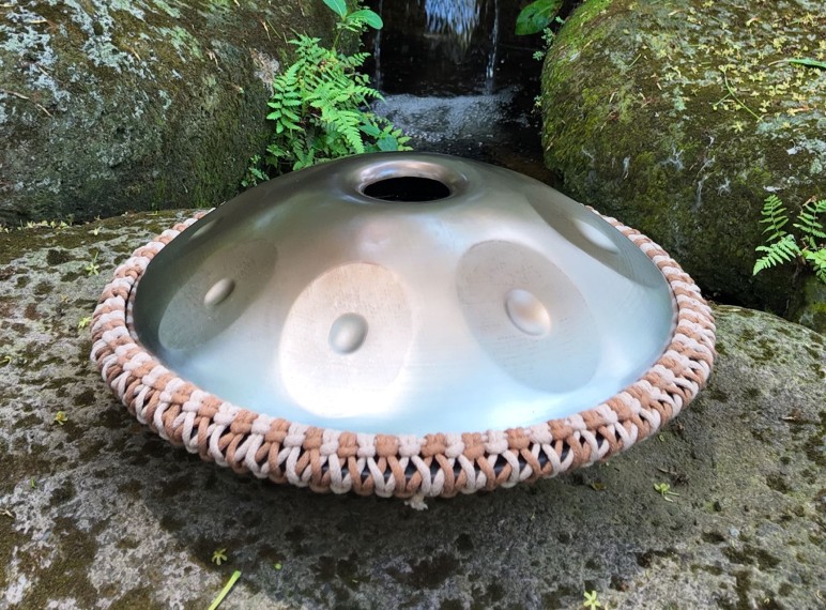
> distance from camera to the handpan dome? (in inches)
The depth is 31.0in.
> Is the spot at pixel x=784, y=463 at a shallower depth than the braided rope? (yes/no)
no
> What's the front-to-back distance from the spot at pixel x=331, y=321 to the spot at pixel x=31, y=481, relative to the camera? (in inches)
I'd say 5.1in.
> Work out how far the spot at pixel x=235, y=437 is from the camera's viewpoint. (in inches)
Roughly 29.4in.
